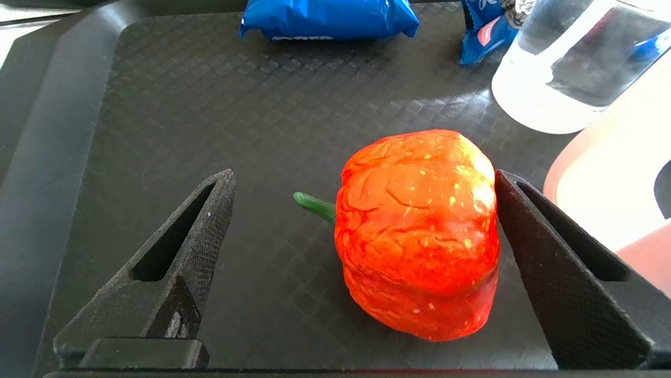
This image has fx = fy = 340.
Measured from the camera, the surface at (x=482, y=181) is 10.3 centimeters away.
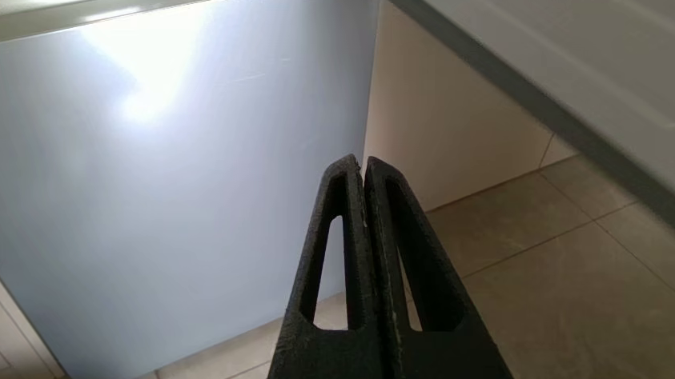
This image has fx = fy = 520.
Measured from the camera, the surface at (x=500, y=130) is 117.8 centimeters away.
